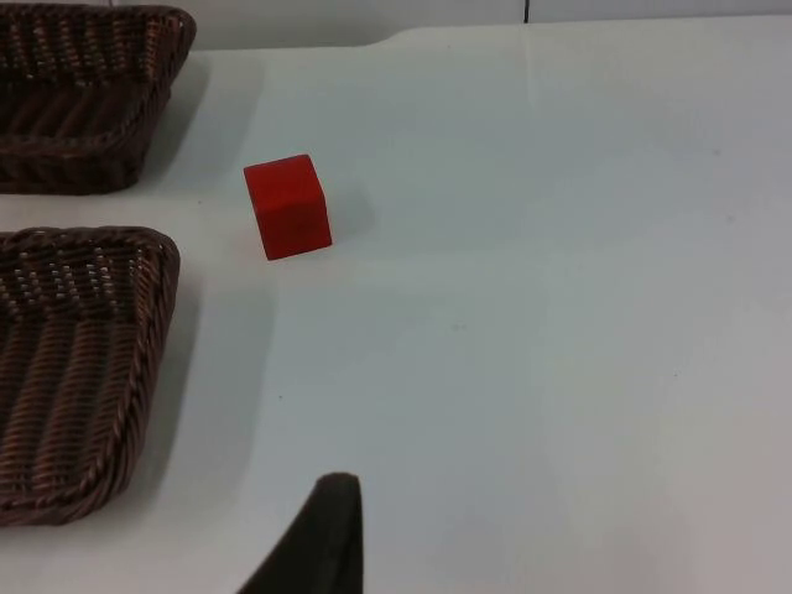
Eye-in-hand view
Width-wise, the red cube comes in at 5 centimetres.
